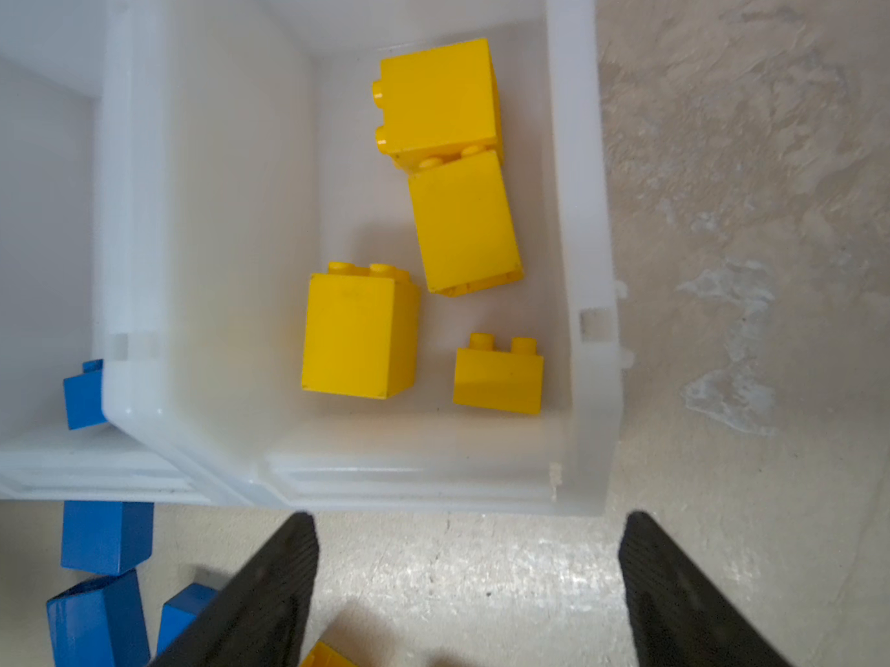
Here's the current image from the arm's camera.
As the camera sees it, on which side, left or right, is the blue lego seen at 99,638 free to be touched without a sideways swipe also catching the yellow block seen at 362,326? Left
If the yellow block seen at 362,326 were exchanged with the blue lego seen at 99,638, would the yellow block seen at 362,326 have to travel leftward in the camera's view? Yes
Suppose the image is rotated 180 degrees. Which of the yellow brick seen at 435,92 or the yellow block seen at 362,326 would end up nearer the bottom edge? The yellow brick
